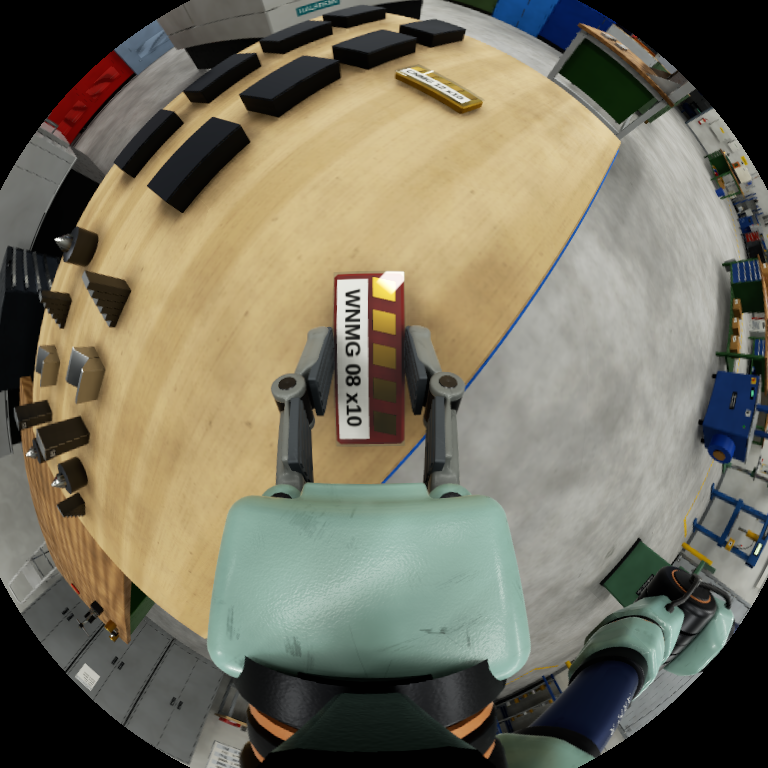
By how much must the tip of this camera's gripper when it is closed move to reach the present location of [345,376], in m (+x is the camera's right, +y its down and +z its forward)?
(-0.013, 0.009, 0.006)

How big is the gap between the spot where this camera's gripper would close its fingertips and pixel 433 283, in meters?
0.088

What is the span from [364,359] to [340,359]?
13 mm

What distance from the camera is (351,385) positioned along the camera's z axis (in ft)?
0.465

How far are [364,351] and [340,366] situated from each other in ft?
0.051

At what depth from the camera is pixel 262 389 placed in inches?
7.29

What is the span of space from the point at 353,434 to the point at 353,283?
85mm

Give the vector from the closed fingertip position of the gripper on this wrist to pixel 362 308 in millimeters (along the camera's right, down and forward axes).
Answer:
(-4, -28, 2)

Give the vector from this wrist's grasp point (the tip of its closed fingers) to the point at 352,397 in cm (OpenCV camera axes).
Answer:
(-0.9, 2.1, 0.7)

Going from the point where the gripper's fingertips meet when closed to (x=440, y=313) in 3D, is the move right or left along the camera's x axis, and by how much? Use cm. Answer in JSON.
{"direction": "right", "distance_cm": 5.0}

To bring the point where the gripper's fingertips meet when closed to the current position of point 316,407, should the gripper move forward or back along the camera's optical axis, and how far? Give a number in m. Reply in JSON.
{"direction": "back", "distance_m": 0.019}

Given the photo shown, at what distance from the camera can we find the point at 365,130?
0.523ft

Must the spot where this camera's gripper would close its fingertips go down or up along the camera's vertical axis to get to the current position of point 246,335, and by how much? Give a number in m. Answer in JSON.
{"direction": "up", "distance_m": 0.024}

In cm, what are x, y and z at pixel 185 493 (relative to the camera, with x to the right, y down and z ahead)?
(-20.3, 11.2, 19.4)

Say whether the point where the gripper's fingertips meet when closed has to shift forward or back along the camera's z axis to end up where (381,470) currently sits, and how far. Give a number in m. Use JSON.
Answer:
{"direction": "forward", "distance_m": 0.060}

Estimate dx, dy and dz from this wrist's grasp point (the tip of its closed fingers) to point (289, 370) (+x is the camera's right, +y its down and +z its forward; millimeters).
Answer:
(-62, 3, 49)

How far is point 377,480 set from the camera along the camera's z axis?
197mm

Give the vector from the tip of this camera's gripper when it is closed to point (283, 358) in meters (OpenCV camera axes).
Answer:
(-0.067, -0.006, 0.048)

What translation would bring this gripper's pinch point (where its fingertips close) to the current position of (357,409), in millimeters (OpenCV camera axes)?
(-7, 27, 8)

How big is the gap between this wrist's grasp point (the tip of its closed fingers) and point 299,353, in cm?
7.3
